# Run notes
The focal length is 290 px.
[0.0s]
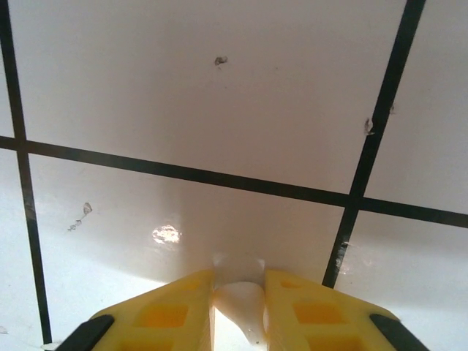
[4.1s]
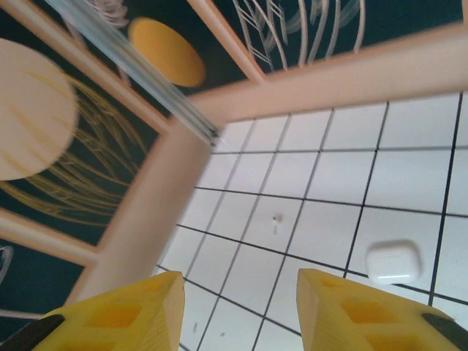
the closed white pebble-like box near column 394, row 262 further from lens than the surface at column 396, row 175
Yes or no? No.
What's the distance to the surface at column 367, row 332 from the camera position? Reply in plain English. Roughly 5.7 centimetres from the viewpoint.
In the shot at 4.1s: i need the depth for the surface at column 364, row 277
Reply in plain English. Estimated at 37.8 centimetres.
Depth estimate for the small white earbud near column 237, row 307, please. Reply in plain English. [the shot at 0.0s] Approximately 9.3 centimetres.
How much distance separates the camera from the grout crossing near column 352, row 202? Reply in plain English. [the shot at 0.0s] About 8.1 centimetres.
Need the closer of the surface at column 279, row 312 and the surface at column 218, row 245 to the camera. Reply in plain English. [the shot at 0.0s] The surface at column 279, row 312 is the nearer one.
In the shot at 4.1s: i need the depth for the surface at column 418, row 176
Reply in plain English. It's roughly 40.1 centimetres from the lens.
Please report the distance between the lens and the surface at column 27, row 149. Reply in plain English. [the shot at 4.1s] Depth: 53.7 centimetres.
